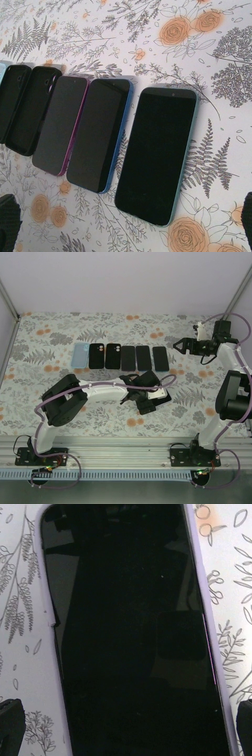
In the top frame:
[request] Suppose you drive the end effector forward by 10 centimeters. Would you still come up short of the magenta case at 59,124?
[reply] yes
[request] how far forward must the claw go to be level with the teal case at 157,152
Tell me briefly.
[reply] 13.9 centimeters along the approach axis.
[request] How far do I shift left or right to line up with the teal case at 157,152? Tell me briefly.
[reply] Should be 2.5 centimeters to the right.
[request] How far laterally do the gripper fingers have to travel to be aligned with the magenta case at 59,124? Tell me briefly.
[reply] 11.0 centimeters to the left or so.
